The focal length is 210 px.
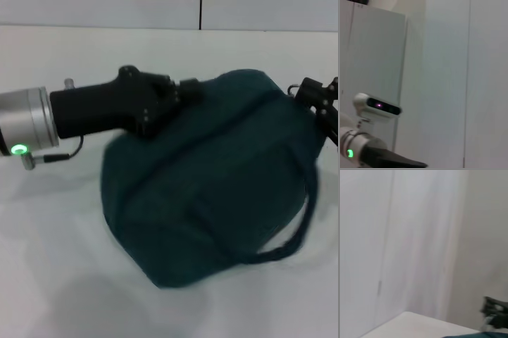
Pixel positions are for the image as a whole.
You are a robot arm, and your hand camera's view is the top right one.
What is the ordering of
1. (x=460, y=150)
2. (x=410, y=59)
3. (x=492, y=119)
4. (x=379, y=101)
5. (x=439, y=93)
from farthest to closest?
(x=410, y=59) → (x=439, y=93) → (x=460, y=150) → (x=492, y=119) → (x=379, y=101)

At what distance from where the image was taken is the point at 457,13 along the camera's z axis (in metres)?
0.853

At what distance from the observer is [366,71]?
147.8 centimetres

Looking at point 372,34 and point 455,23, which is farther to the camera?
point 372,34

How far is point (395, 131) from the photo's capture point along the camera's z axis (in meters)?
1.490

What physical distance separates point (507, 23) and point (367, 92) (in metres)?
1.093

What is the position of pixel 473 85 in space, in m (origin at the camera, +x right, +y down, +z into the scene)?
(0.167, 0.004, 0.721)

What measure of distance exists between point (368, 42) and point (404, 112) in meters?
0.559

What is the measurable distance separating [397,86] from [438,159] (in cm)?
75.7

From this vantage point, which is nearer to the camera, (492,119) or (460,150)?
(492,119)

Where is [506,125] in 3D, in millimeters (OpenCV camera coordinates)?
(222, 112, 573)

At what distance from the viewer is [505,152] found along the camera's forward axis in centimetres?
56.5

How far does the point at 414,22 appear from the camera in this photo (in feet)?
4.670

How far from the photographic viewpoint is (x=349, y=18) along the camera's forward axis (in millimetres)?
1470

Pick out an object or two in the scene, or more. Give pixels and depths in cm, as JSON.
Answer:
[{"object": "tall pale cabinet", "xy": [376, 52], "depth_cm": 150.2}]

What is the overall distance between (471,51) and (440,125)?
32.9 cm

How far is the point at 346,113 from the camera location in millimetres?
1436

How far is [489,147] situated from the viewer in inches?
24.51
